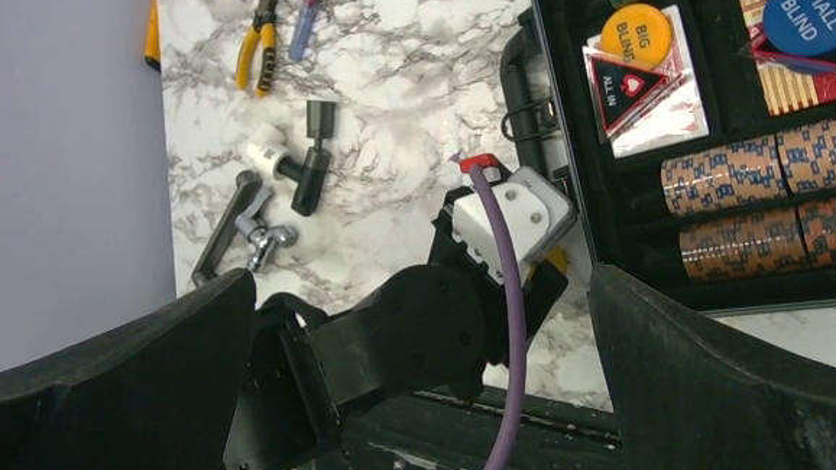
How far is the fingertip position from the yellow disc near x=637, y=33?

30.8 cm

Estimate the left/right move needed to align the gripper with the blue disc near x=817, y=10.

right by 21.6 cm

